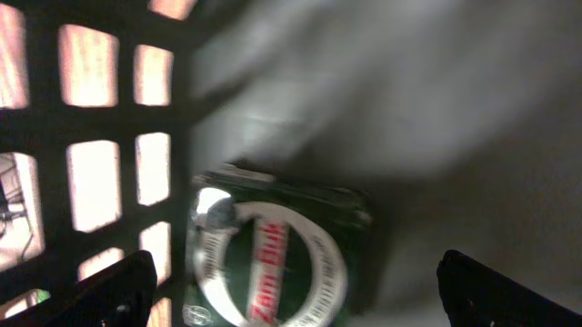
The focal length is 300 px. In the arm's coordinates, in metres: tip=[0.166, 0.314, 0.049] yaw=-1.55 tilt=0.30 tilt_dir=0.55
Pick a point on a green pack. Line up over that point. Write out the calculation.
Green pack: at (277, 230)
Spot straight below the gripper: (297, 243)
Error right in the image ≈ -0.008 m
Error up in the image ≈ 0.005 m
Image right, in the arm's axes = (cos(yaw), sin(yaw)) = (cos(-1.55), sin(-1.55)) = (0.021, -1.000)
Image up, in the arm's axes = (-sin(yaw), cos(yaw)) = (1.000, 0.021)
Move = error right · image right + error up · image up = -0.008 · (0.021, -1.000) + 0.005 · (1.000, 0.021) = (0.005, 0.008) m
Target = tip + move = (0.166, 0.314) + (0.005, 0.008) = (0.171, 0.322) m
Length of the move = √(0.005² + 0.008²) = 0.009 m
Lined up to begin with (within 0.02 m)? 0.009 < 0.02, so yes
